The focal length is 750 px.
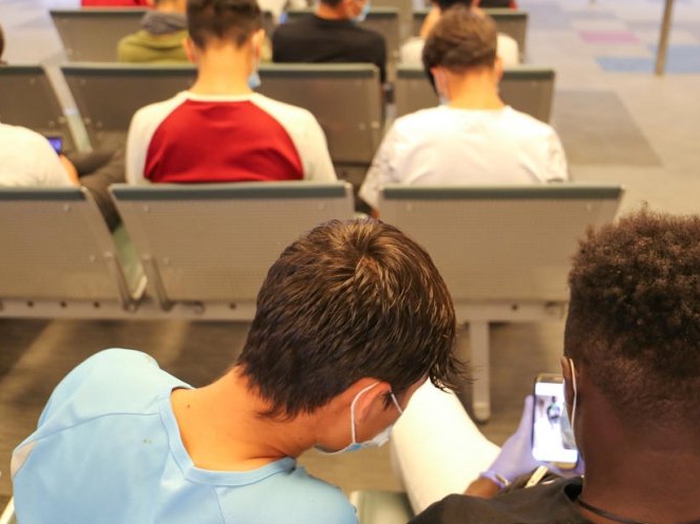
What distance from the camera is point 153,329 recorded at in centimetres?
288

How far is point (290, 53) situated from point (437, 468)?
2402mm

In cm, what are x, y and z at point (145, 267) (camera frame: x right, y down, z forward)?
(-59, 2, 219)

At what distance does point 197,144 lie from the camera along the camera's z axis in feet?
7.37

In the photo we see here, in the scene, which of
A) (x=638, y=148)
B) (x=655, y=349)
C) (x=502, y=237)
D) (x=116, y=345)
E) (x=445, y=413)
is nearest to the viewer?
(x=655, y=349)

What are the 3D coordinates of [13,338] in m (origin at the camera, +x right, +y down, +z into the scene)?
(-1.26, 0.29, 2.84)

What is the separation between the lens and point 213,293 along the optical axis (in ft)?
7.39

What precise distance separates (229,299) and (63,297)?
500 mm

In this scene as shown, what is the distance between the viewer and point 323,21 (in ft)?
11.2

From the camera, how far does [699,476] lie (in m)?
0.86

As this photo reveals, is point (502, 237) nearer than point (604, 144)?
Yes

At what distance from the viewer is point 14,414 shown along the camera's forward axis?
246 cm

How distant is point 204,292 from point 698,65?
5.31 m

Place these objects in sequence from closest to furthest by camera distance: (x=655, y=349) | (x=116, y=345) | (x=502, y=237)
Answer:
(x=655, y=349) < (x=502, y=237) < (x=116, y=345)

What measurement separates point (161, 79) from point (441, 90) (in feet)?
3.93

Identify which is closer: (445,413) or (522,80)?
(445,413)

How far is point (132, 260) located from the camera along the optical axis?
8.06ft

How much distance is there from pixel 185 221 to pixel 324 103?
1.24 metres

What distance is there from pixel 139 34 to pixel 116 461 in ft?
9.84

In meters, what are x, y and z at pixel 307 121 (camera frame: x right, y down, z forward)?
(-0.13, -0.43, 2.31)

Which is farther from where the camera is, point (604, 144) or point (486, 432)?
point (604, 144)

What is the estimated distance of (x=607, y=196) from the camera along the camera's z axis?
6.19ft

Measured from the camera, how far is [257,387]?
94 cm
